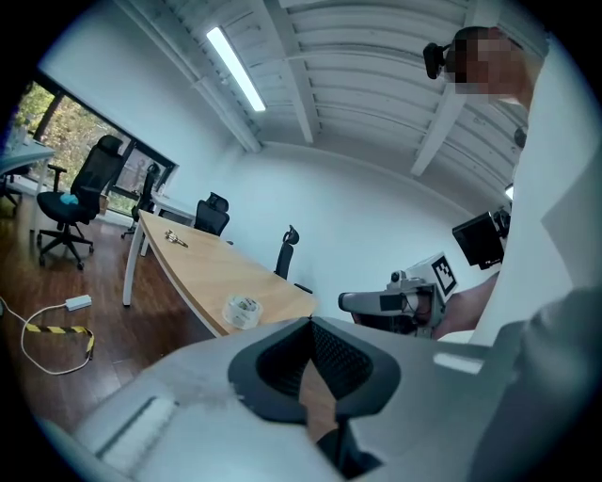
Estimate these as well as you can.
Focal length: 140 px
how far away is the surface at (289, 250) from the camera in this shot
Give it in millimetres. Its depth is about 1448 mm.
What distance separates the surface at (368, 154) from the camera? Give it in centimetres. The depth is 178 cm.
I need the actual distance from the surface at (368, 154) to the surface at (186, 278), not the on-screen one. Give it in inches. Looks like 94 in.
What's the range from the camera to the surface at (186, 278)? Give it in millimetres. I'd estimate 388 mm.
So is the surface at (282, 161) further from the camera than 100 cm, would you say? Yep.
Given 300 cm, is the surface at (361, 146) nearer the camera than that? Yep.
